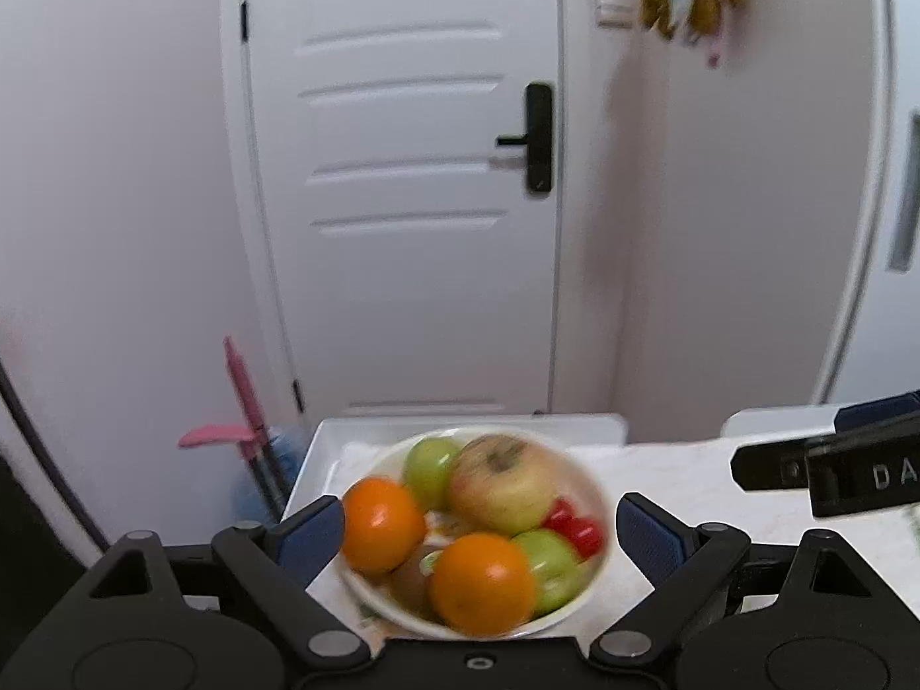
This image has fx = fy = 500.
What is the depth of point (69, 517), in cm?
52.8
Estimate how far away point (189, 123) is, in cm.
81.7
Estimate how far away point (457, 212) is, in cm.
116.4
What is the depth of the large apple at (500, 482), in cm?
32.1
